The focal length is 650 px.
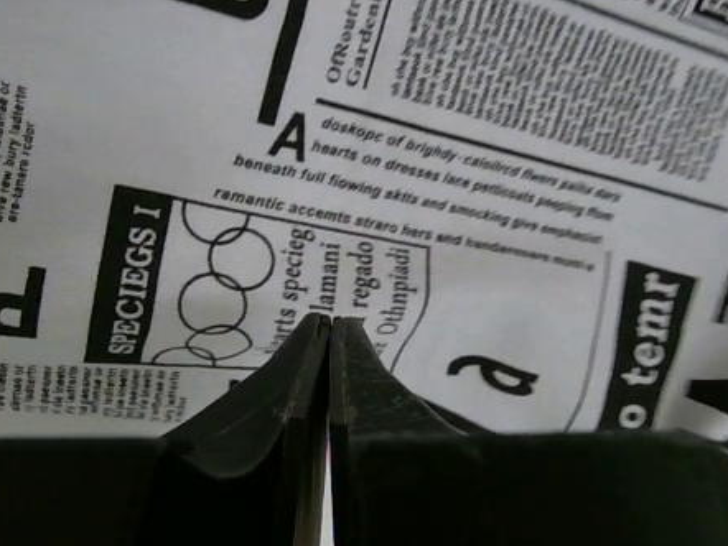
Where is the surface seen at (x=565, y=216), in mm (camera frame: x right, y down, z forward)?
(69, -19, 219)

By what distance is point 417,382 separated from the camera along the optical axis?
0.726 feet

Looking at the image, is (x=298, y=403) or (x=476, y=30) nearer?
(x=298, y=403)

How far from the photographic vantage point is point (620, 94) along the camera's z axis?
21.3 centimetres

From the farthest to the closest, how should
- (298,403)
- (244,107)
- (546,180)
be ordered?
1. (546,180)
2. (244,107)
3. (298,403)

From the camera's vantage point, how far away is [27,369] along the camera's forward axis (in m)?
0.178

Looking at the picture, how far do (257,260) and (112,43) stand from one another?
0.229 ft

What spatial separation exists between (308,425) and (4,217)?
111mm

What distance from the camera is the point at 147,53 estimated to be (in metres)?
0.162

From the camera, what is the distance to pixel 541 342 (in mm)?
224

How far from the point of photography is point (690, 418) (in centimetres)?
25.5

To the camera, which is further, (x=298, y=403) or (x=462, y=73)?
(x=462, y=73)

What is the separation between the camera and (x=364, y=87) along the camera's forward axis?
0.605ft

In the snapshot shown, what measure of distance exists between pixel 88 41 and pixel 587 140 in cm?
15.4

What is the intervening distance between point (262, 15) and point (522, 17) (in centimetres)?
7.9

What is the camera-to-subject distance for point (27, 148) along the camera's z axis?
0.160 m

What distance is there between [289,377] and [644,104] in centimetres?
17.3

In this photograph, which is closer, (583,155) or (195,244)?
(195,244)

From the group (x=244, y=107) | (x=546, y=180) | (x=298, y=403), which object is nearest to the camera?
(x=298, y=403)

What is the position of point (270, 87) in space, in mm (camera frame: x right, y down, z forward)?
(-26, -51, 176)

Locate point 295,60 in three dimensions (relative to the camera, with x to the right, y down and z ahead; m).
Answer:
(-0.019, -0.059, 0.175)

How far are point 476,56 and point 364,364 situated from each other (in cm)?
12.1

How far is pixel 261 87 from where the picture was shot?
0.175 metres
